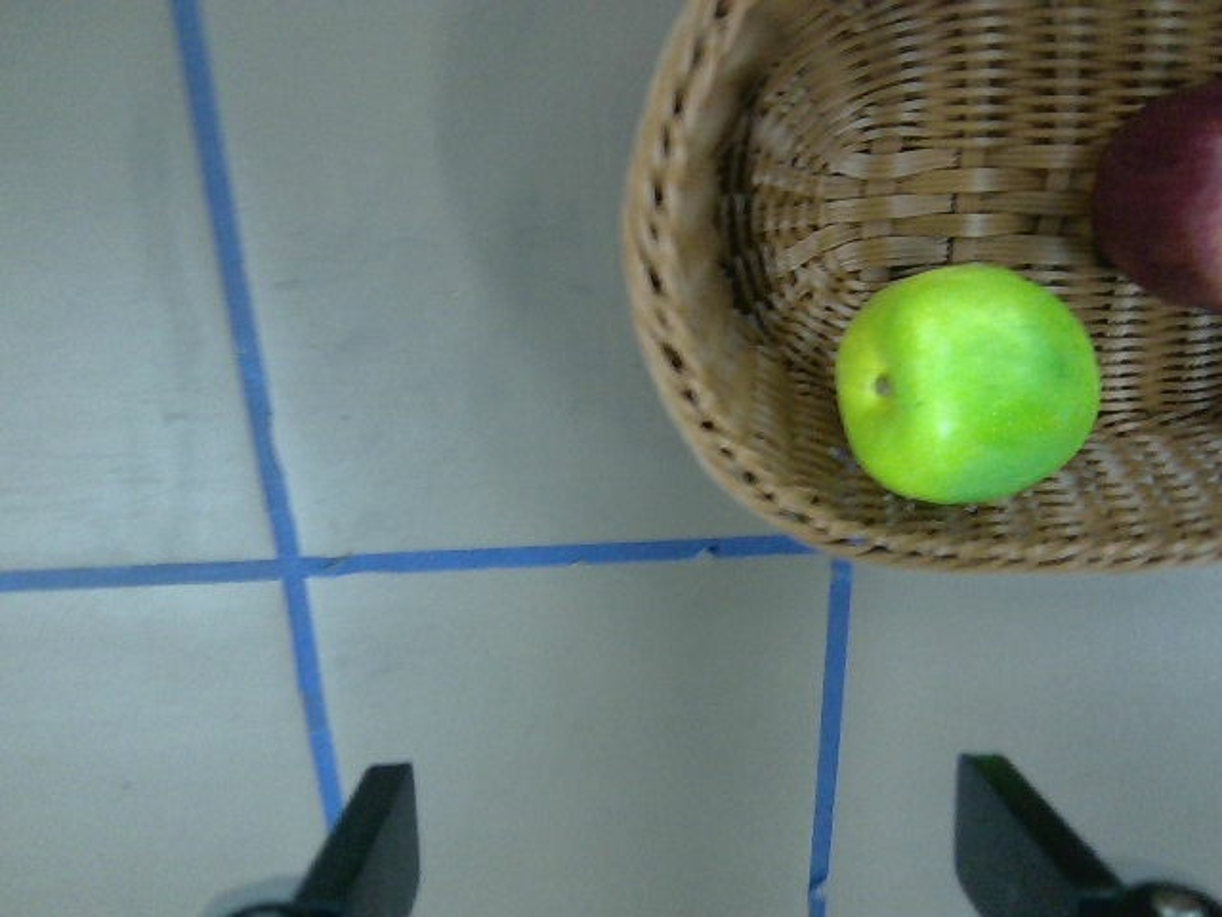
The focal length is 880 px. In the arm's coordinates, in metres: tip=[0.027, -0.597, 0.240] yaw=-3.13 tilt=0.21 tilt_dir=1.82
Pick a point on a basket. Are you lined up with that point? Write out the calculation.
Basket: pixel (833, 151)
Going straight down, the gripper lands at: (618, 446)
Offset right in the picture ≈ 0.081 m
Offset up in the picture ≈ 0.116 m
Picture right, in the arm's axes = (cos(yaw), sin(yaw)) = (cos(-3.13), sin(-3.13)) = (-1.000, -0.012)
Picture up, in the arm's axes = (-sin(yaw), cos(yaw)) = (0.012, -1.000)
Move = offset right * picture right + offset up * picture up = 0.081 * (-1.000, -0.012) + 0.116 * (0.012, -1.000) = (-0.080, -0.117) m
Goal = tip + move = (0.027, -0.597) + (-0.080, -0.117) = (-0.053, -0.714) m
Length of the move = sqrt((-0.080)^2 + (-0.117)^2) = 0.142 m
Lined up (within 0.02 m)? 0.142 >= 0.02, so no
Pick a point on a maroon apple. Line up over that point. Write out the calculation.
Maroon apple: pixel (1156, 209)
Going straight down, the gripper lands at: (618, 446)
Offset right in the picture ≈ 0.176 m
Offset up in the picture ≈ 0.095 m
Picture right, in the arm's axes = (cos(yaw), sin(yaw)) = (cos(-3.13), sin(-3.13)) = (-1.000, -0.012)
Picture up, in the arm's axes = (-sin(yaw), cos(yaw)) = (0.012, -1.000)
Move = offset right * picture right + offset up * picture up = 0.176 * (-1.000, -0.012) + 0.095 * (0.012, -1.000) = (-0.175, -0.097) m
Goal = tip + move = (0.027, -0.597) + (-0.175, -0.097) = (-0.148, -0.694) m
Length of the move = sqrt((-0.175)^2 + (-0.097)^2) = 0.200 m
Lined up to begin with (within 0.02 m)? 0.200 >= 0.02, so no
